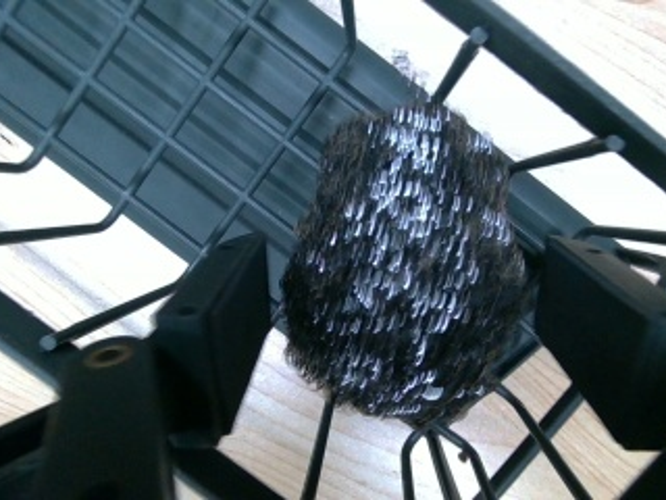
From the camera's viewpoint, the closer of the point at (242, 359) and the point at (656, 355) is the point at (656, 355).
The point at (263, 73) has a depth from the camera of 16.9 cm.
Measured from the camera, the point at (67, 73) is 17.4 cm away.
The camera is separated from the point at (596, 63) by 15.7 cm.
